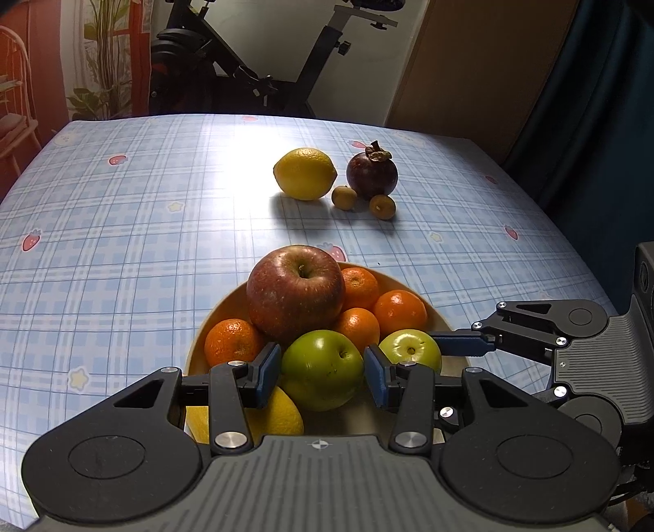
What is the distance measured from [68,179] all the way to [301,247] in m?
0.334

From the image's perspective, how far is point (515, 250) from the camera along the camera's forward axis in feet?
1.176

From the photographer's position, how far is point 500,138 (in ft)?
1.952

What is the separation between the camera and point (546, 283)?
1.090ft

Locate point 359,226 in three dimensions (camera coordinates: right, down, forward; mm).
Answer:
(39, -53, 313)

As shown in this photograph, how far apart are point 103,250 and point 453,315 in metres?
0.326

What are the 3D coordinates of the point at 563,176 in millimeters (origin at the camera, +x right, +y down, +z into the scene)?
(534, -225, 488)

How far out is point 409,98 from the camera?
589mm

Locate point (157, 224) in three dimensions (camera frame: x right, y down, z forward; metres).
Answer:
(-0.155, -0.051, 0.258)

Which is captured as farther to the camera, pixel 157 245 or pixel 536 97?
pixel 536 97

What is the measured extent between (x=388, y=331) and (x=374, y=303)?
23 millimetres

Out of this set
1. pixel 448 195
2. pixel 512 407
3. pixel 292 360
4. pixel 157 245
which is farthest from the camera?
pixel 448 195

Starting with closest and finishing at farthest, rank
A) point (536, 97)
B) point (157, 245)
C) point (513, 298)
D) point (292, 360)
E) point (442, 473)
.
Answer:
point (442, 473) → point (292, 360) → point (157, 245) → point (513, 298) → point (536, 97)

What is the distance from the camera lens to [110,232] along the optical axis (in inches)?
9.41

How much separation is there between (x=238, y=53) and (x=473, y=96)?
1016 mm

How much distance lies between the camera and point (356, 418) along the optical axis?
171mm

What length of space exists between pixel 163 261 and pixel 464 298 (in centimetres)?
28.0

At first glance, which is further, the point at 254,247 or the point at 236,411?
the point at 254,247

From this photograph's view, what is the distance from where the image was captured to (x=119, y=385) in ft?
0.539

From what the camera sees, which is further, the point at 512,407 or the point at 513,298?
the point at 513,298

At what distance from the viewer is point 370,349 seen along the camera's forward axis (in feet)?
0.447

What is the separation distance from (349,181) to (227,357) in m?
0.242

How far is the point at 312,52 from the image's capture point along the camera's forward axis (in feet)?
2.567
